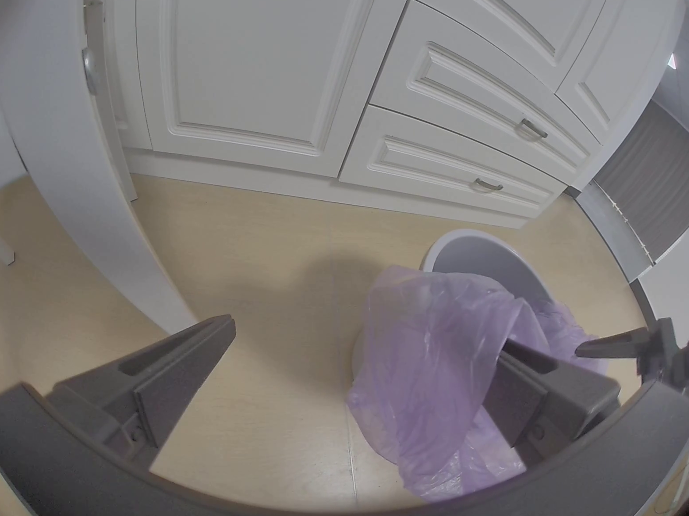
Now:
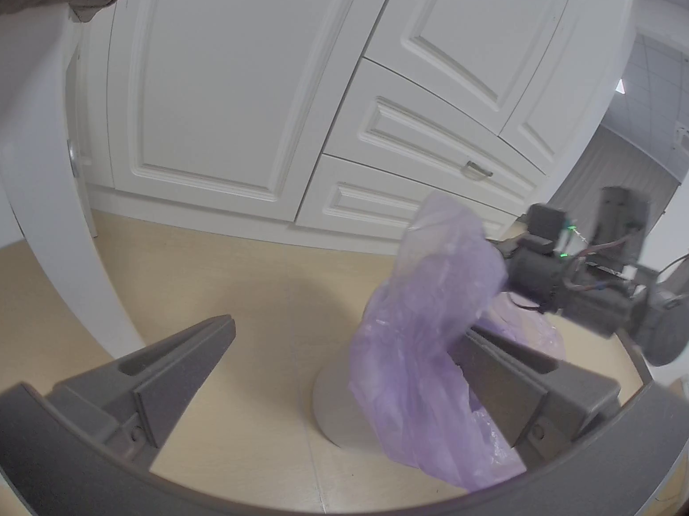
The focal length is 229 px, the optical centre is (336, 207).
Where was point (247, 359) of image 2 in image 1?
[288, 317]
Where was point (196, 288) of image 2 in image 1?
[238, 246]
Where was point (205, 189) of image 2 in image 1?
[245, 145]
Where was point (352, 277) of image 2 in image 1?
[395, 238]
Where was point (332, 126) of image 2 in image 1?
[380, 74]
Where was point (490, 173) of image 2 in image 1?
[544, 134]
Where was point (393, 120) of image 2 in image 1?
[445, 69]
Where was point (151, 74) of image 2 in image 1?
[182, 28]
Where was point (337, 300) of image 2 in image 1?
[380, 260]
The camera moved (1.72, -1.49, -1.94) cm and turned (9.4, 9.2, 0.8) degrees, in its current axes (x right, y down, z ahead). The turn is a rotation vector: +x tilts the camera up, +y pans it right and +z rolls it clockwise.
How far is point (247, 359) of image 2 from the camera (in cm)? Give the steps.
Same point in image 1: (288, 317)
Lens distortion: too large to triangulate
Depth ≈ 32.2 cm
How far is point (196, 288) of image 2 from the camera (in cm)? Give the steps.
Same point in image 1: (238, 246)
Lens distortion: too large to triangulate
Depth ≈ 38.2 cm
